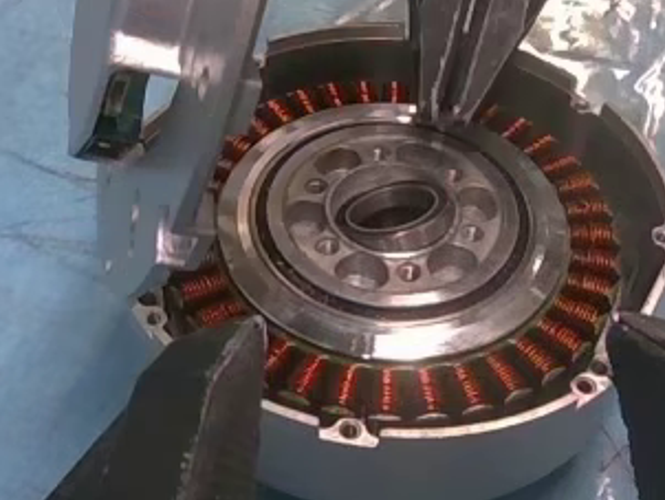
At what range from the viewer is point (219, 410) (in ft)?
0.272

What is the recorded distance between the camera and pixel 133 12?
0.091m

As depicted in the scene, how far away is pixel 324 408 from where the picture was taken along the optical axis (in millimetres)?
121

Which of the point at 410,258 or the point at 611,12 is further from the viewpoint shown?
the point at 611,12

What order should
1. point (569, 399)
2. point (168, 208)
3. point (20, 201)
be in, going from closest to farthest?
point (168, 208) < point (569, 399) < point (20, 201)

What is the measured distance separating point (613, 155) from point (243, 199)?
0.213ft

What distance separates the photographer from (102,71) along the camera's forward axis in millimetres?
94

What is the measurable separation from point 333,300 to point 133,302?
3.0cm

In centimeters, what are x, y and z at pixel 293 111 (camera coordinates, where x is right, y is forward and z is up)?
(-0.7, 16.2, 2.6)

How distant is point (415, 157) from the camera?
0.497ft

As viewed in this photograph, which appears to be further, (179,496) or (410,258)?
(410,258)

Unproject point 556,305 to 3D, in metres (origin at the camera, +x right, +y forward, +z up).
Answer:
(0.035, 0.133, -0.009)

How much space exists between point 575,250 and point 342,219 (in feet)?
0.126

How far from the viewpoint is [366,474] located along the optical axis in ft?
0.388

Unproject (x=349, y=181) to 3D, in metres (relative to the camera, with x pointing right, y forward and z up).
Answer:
(0.003, 0.148, 0.012)

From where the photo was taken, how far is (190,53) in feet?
0.303

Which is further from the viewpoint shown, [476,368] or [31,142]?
[31,142]

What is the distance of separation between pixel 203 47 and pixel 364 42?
0.263 ft

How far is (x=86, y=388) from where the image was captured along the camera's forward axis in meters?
0.152

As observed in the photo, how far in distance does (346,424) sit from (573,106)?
75 millimetres

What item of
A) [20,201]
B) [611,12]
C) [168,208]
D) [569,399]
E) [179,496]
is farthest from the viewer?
[611,12]

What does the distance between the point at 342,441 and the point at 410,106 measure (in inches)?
2.86

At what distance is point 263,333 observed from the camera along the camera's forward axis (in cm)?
10.9
